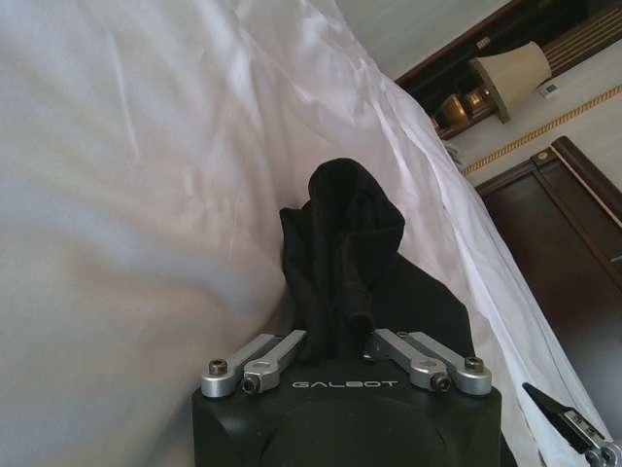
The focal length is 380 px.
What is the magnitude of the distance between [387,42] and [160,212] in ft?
11.760

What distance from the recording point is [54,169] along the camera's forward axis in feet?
0.328

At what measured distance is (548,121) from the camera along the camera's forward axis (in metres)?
2.160

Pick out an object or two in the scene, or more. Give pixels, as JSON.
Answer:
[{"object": "black fabric", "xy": [340, 243]}]

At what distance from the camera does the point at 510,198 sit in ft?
6.582

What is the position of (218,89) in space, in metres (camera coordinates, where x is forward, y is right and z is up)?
(0.186, -0.046, 0.073)

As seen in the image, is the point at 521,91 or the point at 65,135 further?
the point at 521,91

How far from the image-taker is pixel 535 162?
1.987 m

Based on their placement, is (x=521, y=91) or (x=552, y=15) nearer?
(x=521, y=91)

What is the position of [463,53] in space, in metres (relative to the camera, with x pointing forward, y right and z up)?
(3.174, 1.259, 1.537)

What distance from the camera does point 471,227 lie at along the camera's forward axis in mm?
837

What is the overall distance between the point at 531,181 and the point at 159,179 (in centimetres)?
220.7

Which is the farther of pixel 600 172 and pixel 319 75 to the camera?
pixel 600 172

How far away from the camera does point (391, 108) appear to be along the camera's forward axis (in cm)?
111.3

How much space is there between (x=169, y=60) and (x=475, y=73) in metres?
2.520

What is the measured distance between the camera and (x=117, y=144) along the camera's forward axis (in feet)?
0.395

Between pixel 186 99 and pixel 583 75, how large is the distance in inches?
107.58

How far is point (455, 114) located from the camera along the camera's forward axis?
2.323 meters
